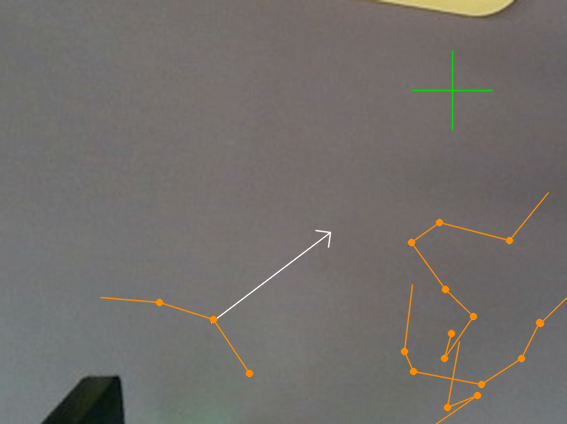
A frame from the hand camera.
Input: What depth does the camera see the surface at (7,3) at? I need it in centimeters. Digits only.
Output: 59.0
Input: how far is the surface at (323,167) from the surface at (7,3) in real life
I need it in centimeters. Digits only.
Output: 26.8
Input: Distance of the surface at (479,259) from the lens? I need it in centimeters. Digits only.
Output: 66.1
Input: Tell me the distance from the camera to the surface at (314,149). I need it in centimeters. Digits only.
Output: 62.4
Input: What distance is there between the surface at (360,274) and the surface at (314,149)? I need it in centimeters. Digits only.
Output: 12.7
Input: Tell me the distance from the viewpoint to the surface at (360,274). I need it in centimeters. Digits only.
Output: 67.9
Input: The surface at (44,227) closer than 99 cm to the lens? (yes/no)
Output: yes
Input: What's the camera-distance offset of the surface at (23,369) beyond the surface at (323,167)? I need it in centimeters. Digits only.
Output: 12.8
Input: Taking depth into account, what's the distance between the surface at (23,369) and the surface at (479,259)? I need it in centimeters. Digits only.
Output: 42.6
